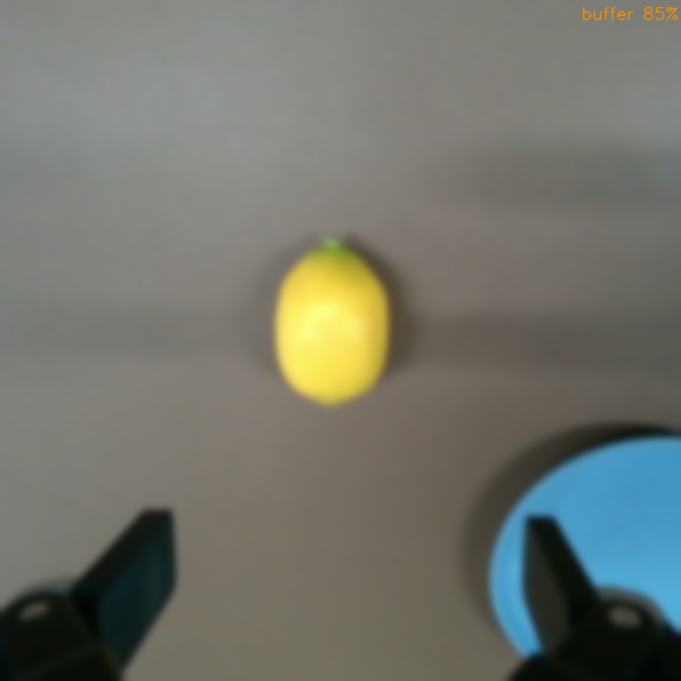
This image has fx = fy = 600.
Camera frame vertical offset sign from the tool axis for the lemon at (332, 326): Up.
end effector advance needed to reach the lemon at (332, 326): 14 centimetres.
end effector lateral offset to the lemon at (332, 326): 2 centimetres left.
